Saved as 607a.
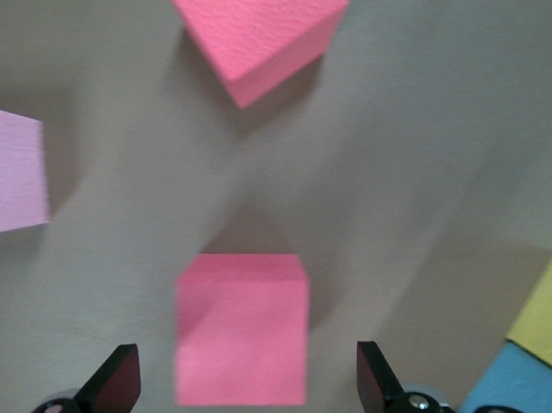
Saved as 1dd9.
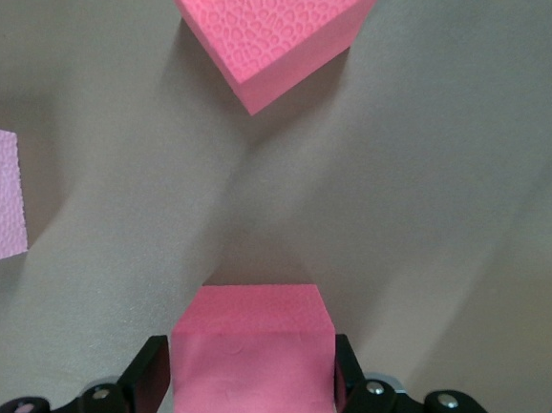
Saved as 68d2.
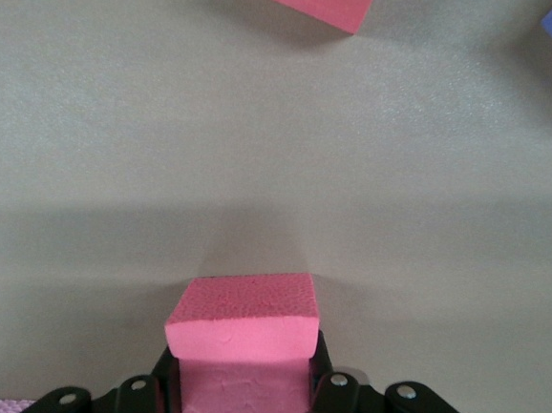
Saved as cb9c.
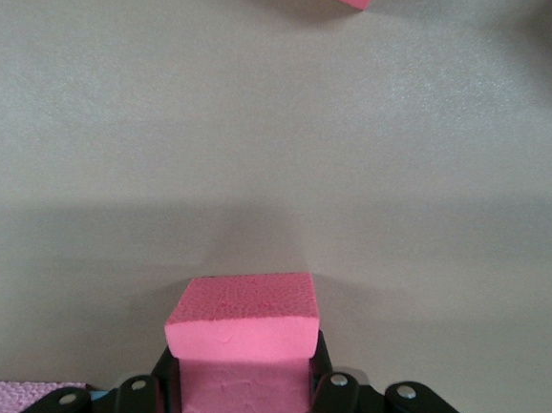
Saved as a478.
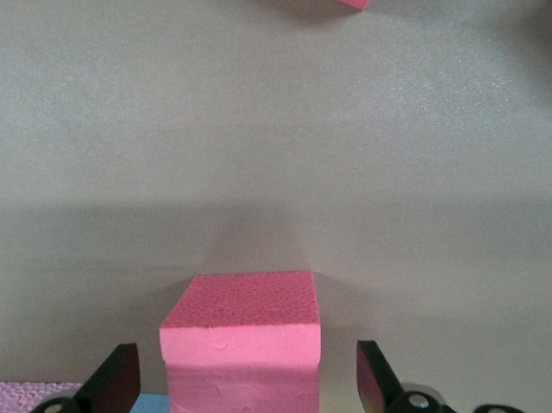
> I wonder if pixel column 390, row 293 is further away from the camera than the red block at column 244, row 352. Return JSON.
{"answer": true}
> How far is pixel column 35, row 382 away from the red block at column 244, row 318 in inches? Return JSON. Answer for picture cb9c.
{"answer_in": 6.1}
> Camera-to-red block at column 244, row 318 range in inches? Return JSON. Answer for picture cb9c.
{"answer_in": 5.2}
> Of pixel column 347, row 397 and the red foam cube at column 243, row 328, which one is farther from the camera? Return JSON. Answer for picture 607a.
{"answer": "pixel column 347, row 397"}
